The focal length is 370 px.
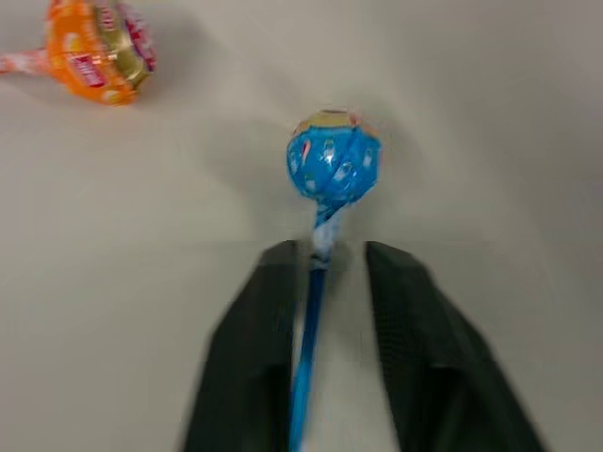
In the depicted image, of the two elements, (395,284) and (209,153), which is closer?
(395,284)

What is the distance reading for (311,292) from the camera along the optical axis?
0.323ft

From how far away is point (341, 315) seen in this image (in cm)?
9.9

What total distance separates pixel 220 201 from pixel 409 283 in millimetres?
59

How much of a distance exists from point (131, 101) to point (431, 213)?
0.097m

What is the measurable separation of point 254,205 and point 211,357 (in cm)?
5.2

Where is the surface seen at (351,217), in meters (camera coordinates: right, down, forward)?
(0.015, -0.003, 0.107)

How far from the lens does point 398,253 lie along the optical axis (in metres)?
0.089

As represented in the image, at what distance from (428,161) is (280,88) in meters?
0.051

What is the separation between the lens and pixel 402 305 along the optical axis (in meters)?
0.072

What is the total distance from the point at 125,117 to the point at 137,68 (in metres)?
0.015

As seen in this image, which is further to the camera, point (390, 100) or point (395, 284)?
point (390, 100)

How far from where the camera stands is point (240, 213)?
107mm

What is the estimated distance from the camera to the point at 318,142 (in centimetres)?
9.1

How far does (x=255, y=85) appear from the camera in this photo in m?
0.116

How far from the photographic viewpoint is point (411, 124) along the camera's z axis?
0.373 feet

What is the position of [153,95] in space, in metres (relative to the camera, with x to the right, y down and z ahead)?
(-0.046, -0.041, 0.115)

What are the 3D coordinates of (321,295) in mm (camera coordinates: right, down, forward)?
(5, 18, 99)

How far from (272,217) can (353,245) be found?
24 mm

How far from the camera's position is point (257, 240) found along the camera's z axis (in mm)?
105
